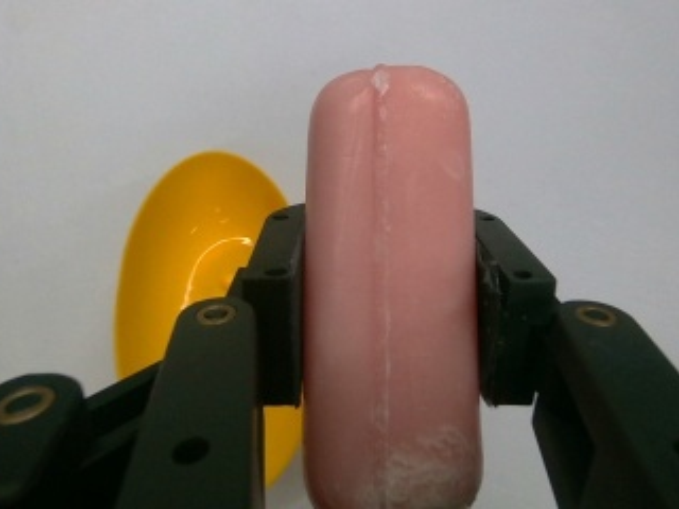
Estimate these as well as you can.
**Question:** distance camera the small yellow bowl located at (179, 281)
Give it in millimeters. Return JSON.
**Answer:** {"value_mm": 196}

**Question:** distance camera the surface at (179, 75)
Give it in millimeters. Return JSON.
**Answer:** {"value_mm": 263}

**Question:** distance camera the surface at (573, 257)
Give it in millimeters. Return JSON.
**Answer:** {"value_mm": 234}

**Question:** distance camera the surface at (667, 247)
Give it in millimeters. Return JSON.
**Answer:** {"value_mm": 237}

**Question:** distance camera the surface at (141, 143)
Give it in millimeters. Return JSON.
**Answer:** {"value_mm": 250}

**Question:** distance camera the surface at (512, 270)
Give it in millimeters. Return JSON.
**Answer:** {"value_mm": 80}

